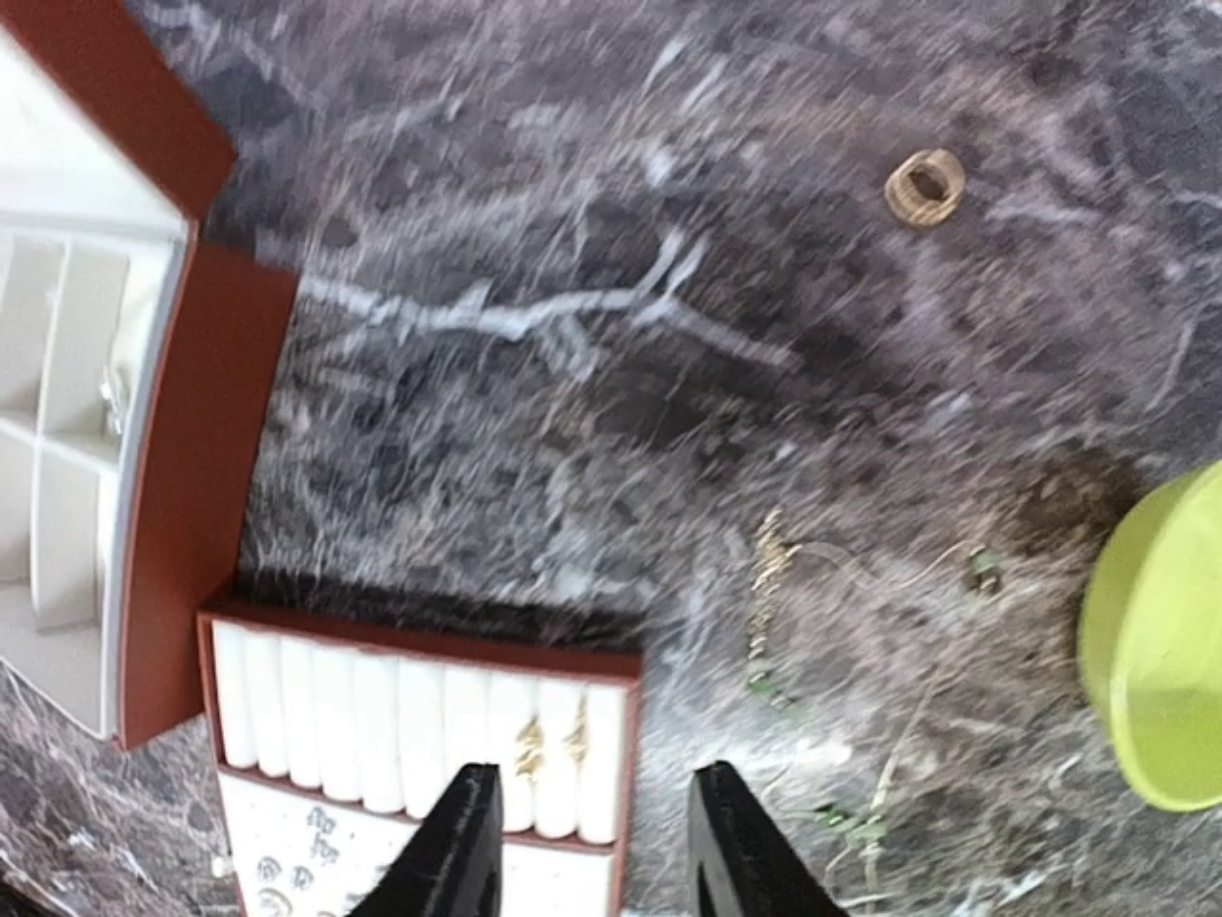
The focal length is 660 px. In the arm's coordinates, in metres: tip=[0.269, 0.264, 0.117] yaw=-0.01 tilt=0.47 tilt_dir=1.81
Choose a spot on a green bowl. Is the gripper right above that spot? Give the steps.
Green bowl: at (1152, 616)
Where the gripper would land: (639, 628)
Offset right in the image ≈ 0.181 m
Offset up in the image ≈ -0.002 m
Image right, in the arm's axes = (cos(yaw), sin(yaw)) = (cos(-0.01), sin(-0.01)) = (1.000, -0.010)
Image up, in the arm's axes = (-sin(yaw), cos(yaw)) = (0.010, 1.000)
Move = offset right * image right + offset up * image up = 0.181 * (1.000, -0.010) + (-0.002) * (0.010, 1.000) = (0.181, -0.004) m
New position = tip + move = (0.269, 0.264) + (0.181, -0.004) = (0.450, 0.260) m
Length of the move = sqrt(0.181^2 + (-0.004)^2) = 0.181 m
Lined up (within 0.02 m)? 0.181 >= 0.02, so no
